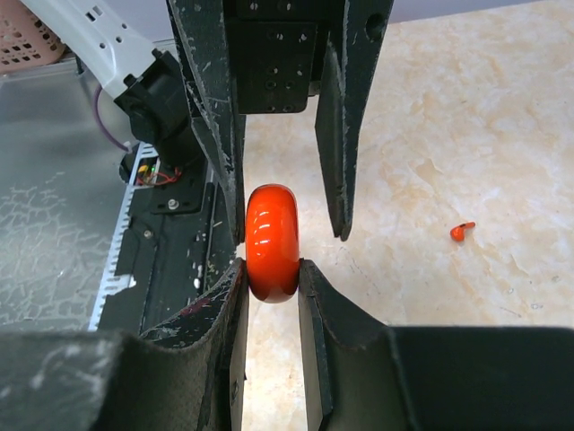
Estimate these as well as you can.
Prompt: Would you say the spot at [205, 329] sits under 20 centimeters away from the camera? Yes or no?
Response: Yes

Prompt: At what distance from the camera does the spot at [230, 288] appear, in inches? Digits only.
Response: 4.2

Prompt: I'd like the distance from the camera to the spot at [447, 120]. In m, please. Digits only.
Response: 0.477

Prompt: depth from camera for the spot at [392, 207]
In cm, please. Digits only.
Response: 42.3

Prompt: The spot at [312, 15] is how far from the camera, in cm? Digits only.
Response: 14.5

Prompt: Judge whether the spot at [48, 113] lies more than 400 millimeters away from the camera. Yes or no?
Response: Yes

